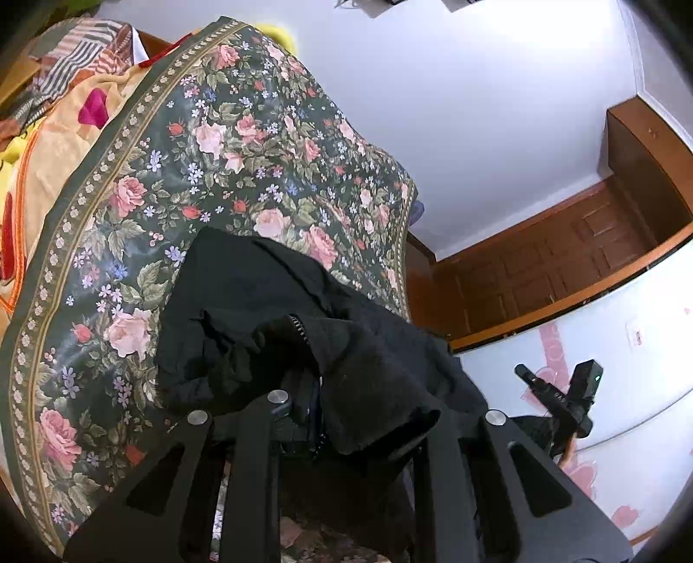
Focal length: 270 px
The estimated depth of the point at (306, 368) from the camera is 0.100 metres.
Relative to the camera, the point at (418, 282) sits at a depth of 2.026 metres.
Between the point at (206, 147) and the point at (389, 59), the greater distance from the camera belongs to the point at (389, 59).
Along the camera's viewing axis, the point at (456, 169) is 1.510 metres out.
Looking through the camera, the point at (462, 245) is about 2.211 metres away.
